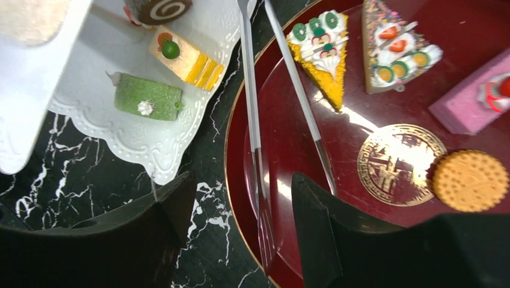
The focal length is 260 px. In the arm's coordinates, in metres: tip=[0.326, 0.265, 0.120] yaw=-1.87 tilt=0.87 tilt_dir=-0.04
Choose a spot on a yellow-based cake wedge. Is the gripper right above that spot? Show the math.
Yellow-based cake wedge: pixel (317, 38)
Where the gripper would land: (277, 160)
Gap right in the picture ≈ 0.039 m
Gap up in the picture ≈ 0.095 m
Picture right, in the arm's axes = (cos(yaw), sin(yaw)) = (cos(-1.87), sin(-1.87)) = (-0.295, -0.956)
Picture up, in the arm's axes = (-sin(yaw), cos(yaw)) = (0.956, -0.295)
Move = gap right × picture right + gap up × picture up = 0.039 × (-0.295, -0.956) + 0.095 × (0.956, -0.295) = (0.079, -0.065) m
New position = tip + move = (0.326, 0.265) + (0.079, -0.065) = (0.405, 0.200) m
Distance to move = √(0.079² + (-0.065)²) = 0.102 m
Lined up (within 0.02 m)? 0.102 ≥ 0.02, so no
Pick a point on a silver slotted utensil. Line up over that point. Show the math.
Silver slotted utensil: pixel (266, 231)
Where the gripper would land: (277, 160)
Gap right in the picture ≈ -0.011 m
Gap up in the picture ≈ -0.070 m
Picture right, in the arm's axes = (cos(yaw), sin(yaw)) = (cos(-1.87), sin(-1.87)) = (-0.295, -0.956)
Picture up, in the arm's axes = (-sin(yaw), cos(yaw)) = (0.956, -0.295)
Move = gap right × picture right + gap up × picture up = -0.011 × (-0.295, -0.956) + (-0.070) × (0.956, -0.295) = (-0.064, 0.031) m
New position = tip + move = (0.326, 0.265) + (-0.064, 0.031) = (0.262, 0.296) m
Distance to move = √((-0.064)² + 0.031²) = 0.071 m
Lined up already (within 0.02 m)? 0.071 ≥ 0.02, so no
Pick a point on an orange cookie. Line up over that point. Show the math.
Orange cookie: pixel (470, 179)
Where the gripper would land: (277, 160)
Gap right in the picture ≈ 0.151 m
Gap up in the picture ≈ -0.011 m
Picture right, in the arm's axes = (cos(yaw), sin(yaw)) = (cos(-1.87), sin(-1.87)) = (-0.295, -0.956)
Picture up, in the arm's axes = (-sin(yaw), cos(yaw)) = (0.956, -0.295)
Move = gap right × picture right + gap up × picture up = 0.151 × (-0.295, -0.956) + (-0.011) × (0.956, -0.295) = (-0.055, -0.141) m
New position = tip + move = (0.326, 0.265) + (-0.055, -0.141) = (0.271, 0.124) m
Distance to move = √((-0.055)² + (-0.141)²) = 0.151 m
Lined up already (within 0.02 m)? 0.151 ≥ 0.02, so no
